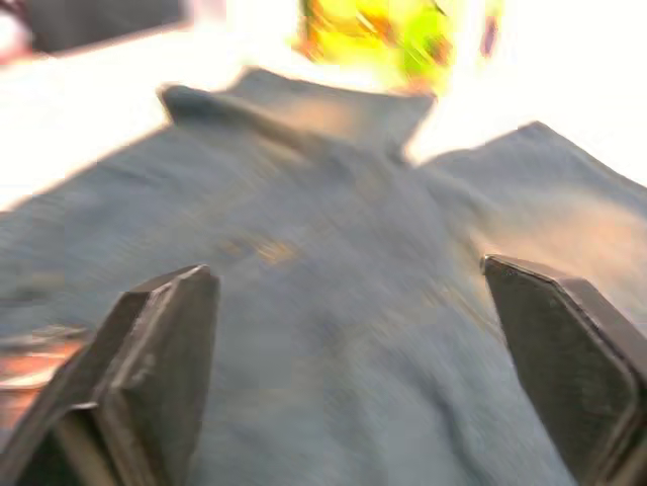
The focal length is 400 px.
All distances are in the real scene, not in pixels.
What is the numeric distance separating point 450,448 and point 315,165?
0.234 metres

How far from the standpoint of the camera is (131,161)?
0.354 metres

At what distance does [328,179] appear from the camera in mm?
321

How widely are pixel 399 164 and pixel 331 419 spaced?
0.213 m

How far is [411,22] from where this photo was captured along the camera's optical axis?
0.424 metres

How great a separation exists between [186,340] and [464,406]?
0.157 metres

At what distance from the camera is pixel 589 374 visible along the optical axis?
0.064 m

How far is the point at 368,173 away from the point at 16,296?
0.252m

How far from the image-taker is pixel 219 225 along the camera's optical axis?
0.289 metres

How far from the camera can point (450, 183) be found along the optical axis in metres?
0.312

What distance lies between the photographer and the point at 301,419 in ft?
0.612

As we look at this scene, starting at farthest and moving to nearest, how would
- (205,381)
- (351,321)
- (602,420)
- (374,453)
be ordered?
(351,321) > (374,453) > (205,381) > (602,420)

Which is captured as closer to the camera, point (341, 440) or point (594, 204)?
point (341, 440)

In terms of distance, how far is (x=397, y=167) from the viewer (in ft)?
1.066

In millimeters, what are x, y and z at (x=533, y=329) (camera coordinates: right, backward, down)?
(44, -80, 18)

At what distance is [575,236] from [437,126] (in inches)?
6.84

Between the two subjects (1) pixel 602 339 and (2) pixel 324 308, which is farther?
(2) pixel 324 308

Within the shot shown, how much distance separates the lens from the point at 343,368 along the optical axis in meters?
0.204

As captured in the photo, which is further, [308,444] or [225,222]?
[225,222]

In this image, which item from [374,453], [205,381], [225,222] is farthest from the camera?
[225,222]

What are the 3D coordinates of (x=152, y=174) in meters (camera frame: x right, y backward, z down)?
(-0.145, -0.339, -0.057)

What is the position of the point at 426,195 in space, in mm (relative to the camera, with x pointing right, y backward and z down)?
(80, -302, -34)

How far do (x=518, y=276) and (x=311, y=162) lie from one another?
0.270 meters
